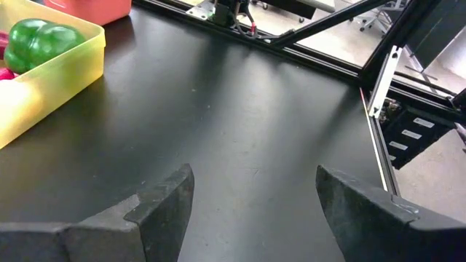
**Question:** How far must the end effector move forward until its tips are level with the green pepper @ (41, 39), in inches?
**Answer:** 7.5 in

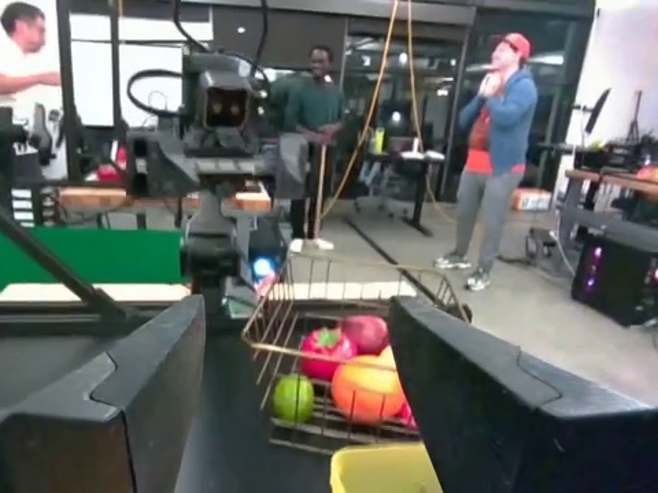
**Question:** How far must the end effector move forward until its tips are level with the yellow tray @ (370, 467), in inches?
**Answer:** 7.1 in

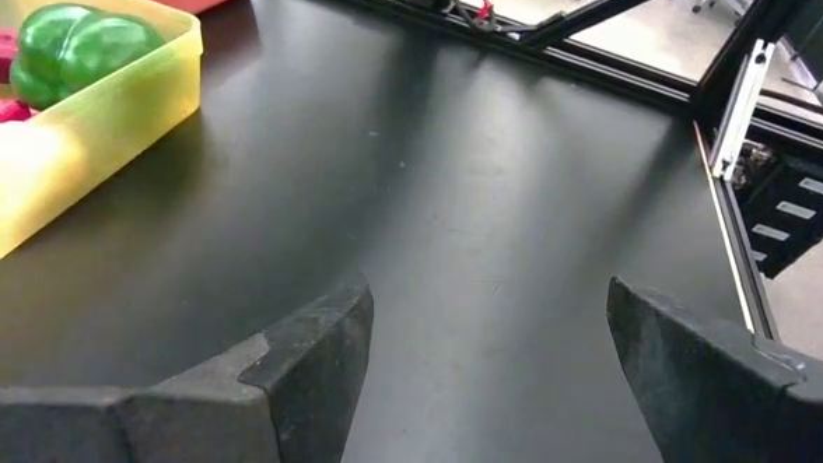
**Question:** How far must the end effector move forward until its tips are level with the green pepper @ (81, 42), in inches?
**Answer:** 7.5 in

